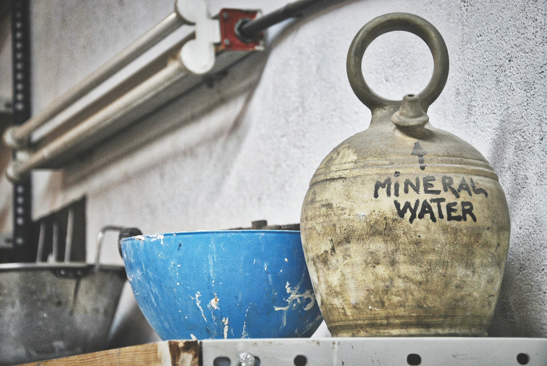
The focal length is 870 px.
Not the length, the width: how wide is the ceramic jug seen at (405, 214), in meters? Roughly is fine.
0.22 m

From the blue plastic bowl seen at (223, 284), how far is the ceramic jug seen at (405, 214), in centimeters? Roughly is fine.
27 cm

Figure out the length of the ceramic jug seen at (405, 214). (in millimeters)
344 mm

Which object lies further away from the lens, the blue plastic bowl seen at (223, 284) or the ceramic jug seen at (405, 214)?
the blue plastic bowl

